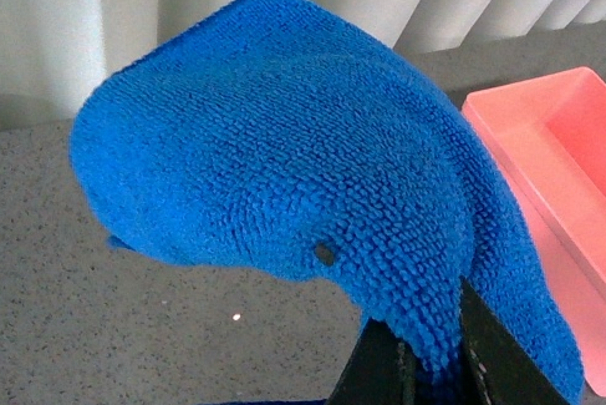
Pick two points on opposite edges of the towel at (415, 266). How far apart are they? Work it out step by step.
Physical size ≈ 14.8 cm
Opposite edges: (137, 61), (581, 388)
Size in pixels = √((581 - 137)² + (388 - 61)²) = 551 px
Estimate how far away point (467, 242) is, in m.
0.105
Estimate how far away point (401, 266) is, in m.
0.079
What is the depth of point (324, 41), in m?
0.161
